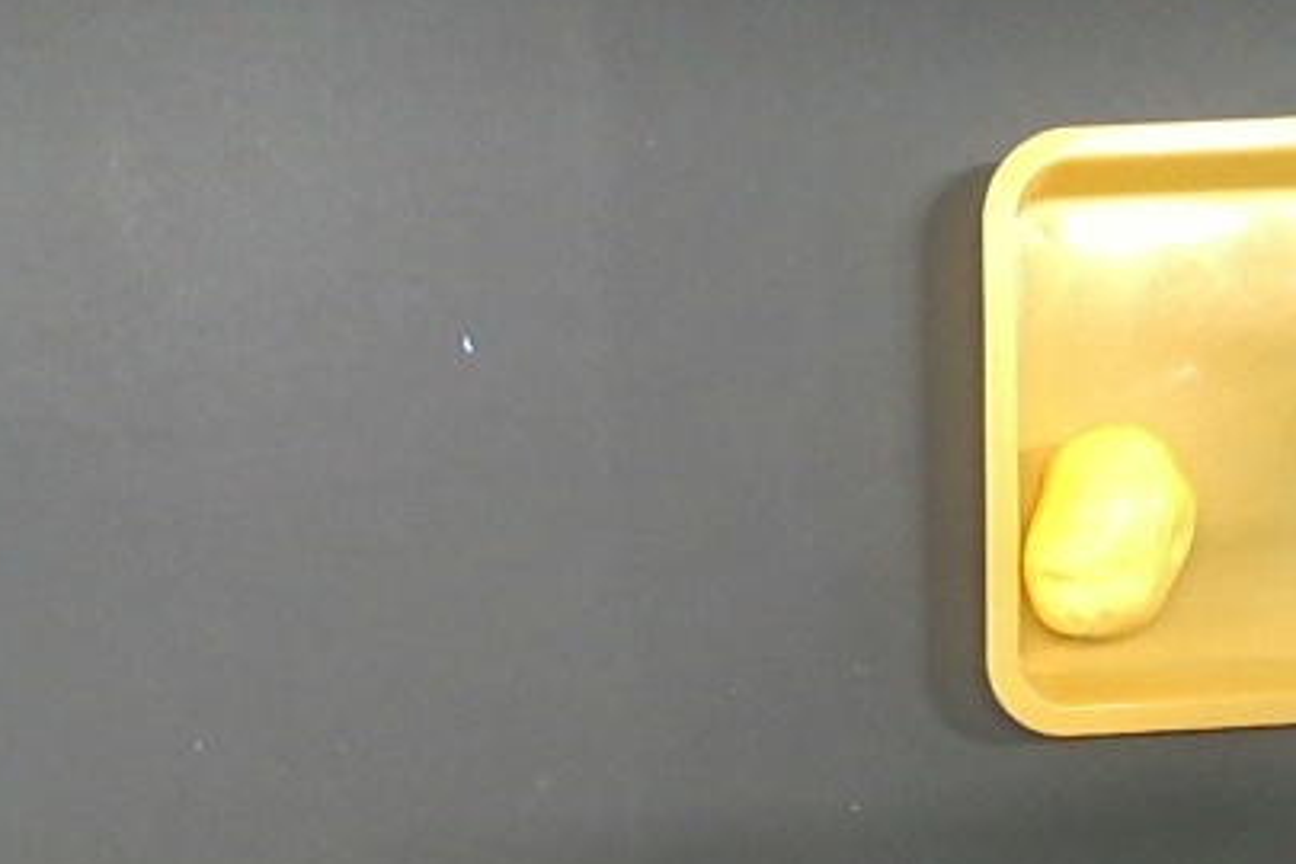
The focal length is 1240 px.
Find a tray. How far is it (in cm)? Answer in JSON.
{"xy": [1236, 289], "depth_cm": 55.8}
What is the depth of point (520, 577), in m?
0.570
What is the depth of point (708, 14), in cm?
54.5
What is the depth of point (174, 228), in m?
0.551
